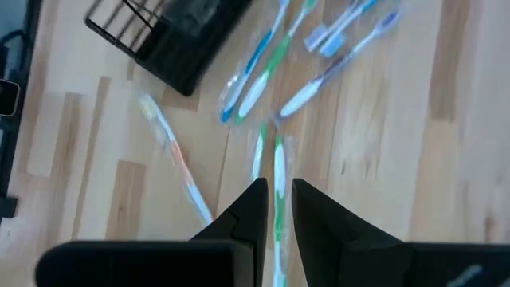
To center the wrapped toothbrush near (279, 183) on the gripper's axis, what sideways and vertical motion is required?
1.6 cm to the right; 9.0 cm down
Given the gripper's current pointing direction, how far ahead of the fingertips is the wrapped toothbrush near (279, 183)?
16.6 cm
